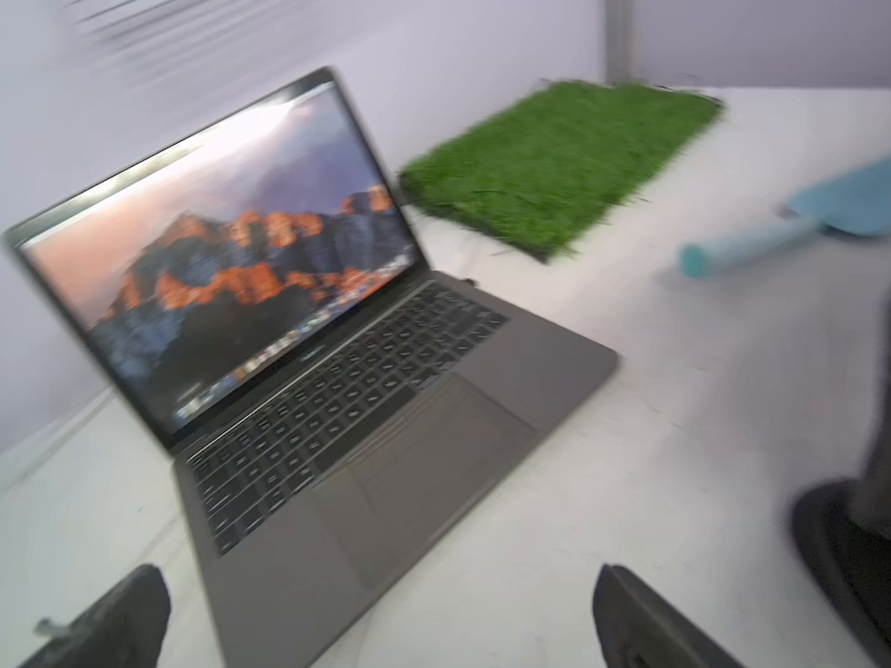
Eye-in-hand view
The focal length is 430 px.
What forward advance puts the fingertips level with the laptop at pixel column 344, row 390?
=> 24.8 cm
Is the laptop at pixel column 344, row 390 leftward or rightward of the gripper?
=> Left
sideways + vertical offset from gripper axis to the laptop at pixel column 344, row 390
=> Left by 3.8 cm, then down by 10.8 cm
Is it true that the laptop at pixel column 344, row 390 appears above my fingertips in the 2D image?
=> Yes
